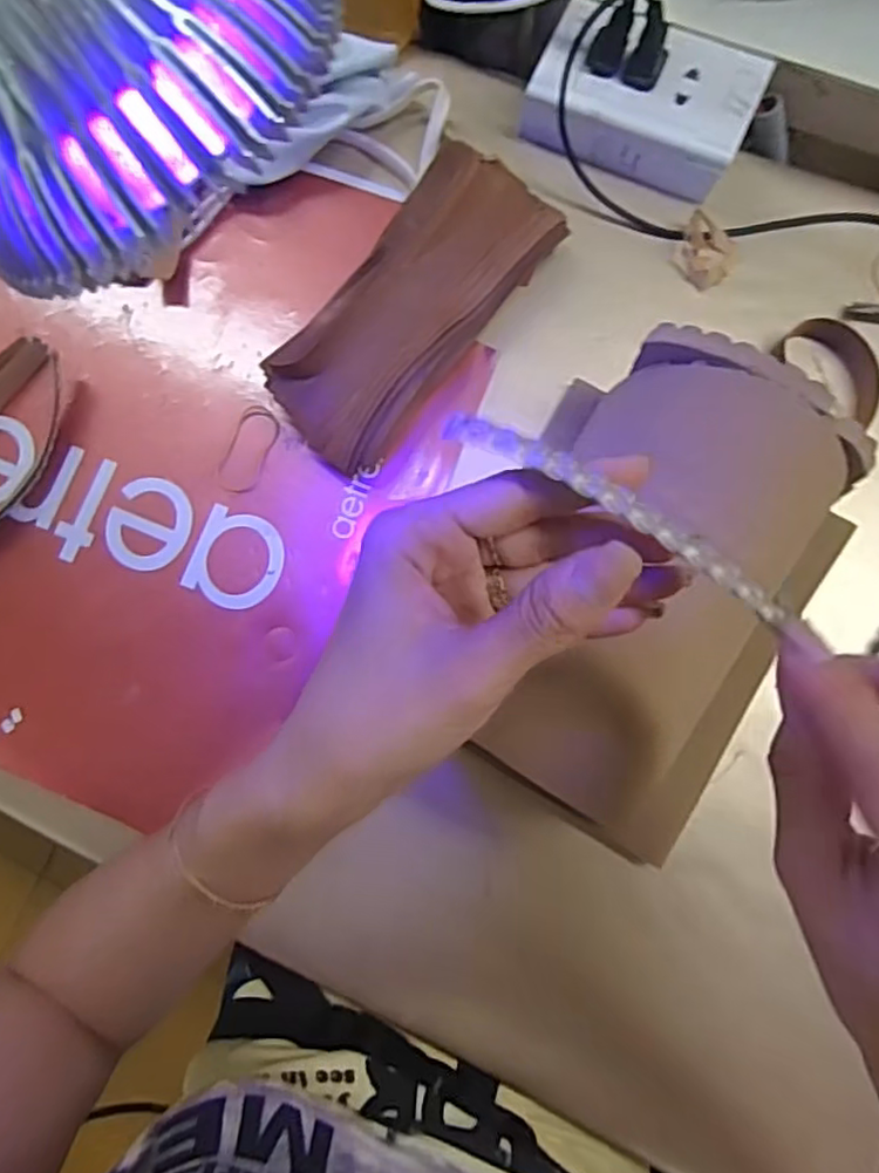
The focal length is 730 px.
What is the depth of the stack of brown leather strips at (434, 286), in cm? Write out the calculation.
Opposite edges: (517, 177), (301, 438)
True size ≈ 19.2 cm
Size in the image = √((517 - 301)² + (438 - 177)²) = 339 px
Depth = focal length · true size / size in the image = 730 · 19.2 / 339 = 41.3 cm
